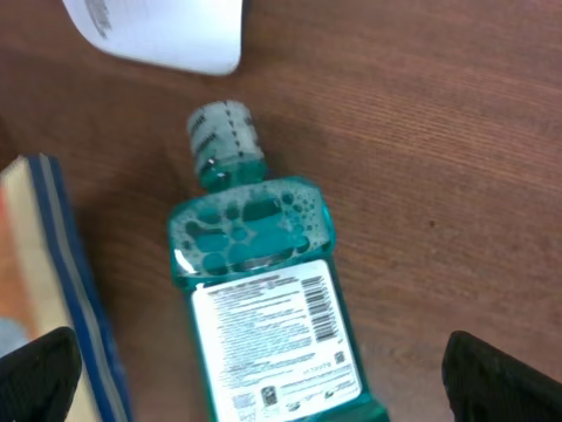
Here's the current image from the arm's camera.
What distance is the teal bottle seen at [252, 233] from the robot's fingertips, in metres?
0.067 meters
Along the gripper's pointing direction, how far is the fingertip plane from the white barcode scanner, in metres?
0.130 meters
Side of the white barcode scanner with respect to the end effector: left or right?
left
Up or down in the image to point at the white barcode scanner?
up
